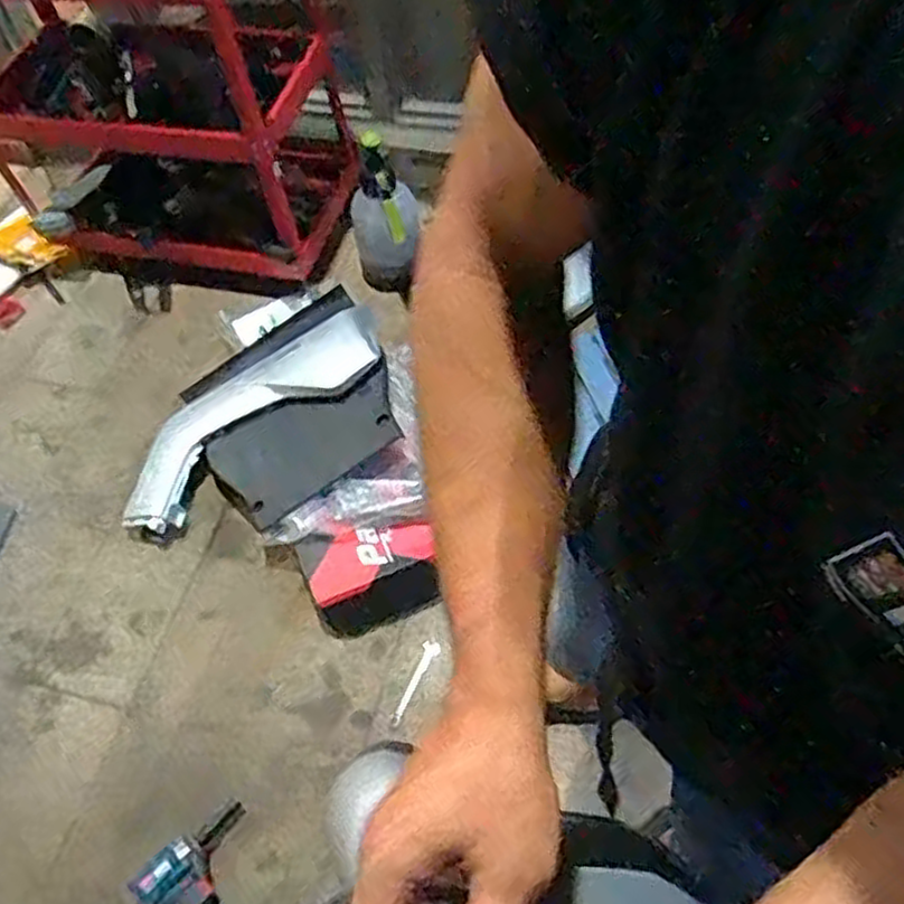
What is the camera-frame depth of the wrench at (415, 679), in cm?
140.4
